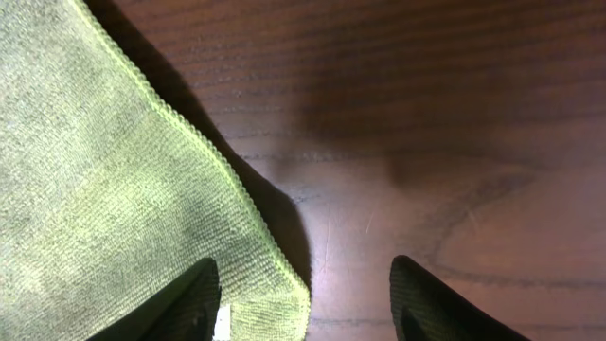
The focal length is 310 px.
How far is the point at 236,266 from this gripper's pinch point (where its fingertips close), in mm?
35

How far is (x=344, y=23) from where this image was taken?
0.106 m

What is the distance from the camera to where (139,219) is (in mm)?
129

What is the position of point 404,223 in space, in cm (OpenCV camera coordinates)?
(4.2, 2.2, 12.3)

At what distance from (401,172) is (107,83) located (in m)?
0.119

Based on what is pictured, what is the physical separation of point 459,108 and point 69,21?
5.79 inches

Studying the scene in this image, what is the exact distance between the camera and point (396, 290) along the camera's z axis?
0.092 m

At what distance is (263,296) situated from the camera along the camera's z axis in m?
0.125

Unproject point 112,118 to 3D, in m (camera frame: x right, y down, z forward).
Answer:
(-0.075, -0.020, 0.121)

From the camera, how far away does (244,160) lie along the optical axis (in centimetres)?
12.4

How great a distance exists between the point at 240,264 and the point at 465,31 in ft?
0.380

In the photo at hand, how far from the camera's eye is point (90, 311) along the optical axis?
5.50 inches

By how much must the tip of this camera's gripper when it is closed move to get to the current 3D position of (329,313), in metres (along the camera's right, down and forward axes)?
(0.013, 0.031, 0.045)

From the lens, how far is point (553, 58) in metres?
0.101

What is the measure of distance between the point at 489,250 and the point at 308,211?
7.4cm

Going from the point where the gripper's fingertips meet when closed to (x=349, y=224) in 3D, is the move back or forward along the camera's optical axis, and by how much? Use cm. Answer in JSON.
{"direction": "forward", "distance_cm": 3.2}

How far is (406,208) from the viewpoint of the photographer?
122 millimetres

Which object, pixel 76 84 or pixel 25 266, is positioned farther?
pixel 25 266

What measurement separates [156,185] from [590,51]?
16.2 centimetres

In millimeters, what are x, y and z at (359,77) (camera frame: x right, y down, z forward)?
(21, -33, 110)

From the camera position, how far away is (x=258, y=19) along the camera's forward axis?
109 mm

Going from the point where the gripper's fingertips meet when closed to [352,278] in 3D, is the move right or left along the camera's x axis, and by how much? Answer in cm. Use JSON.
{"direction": "right", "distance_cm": 2.3}

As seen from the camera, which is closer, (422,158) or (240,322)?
(422,158)

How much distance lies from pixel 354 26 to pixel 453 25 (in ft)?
0.107

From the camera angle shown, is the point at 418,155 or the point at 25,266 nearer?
the point at 418,155
